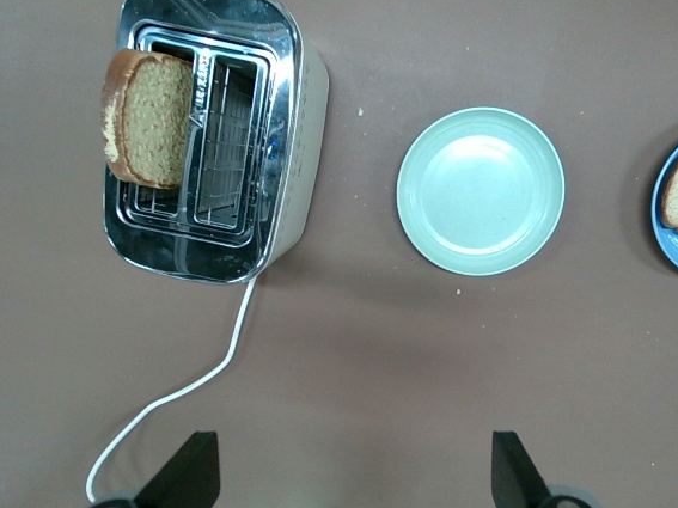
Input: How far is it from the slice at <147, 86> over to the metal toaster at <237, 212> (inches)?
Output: 4.6 in
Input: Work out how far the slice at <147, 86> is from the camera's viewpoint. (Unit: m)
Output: 0.354 m
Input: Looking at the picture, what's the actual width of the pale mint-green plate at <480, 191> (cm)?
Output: 19.9 cm
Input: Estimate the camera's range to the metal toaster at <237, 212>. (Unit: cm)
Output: 40.4 cm
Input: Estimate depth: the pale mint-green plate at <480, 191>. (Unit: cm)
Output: 56.9 cm
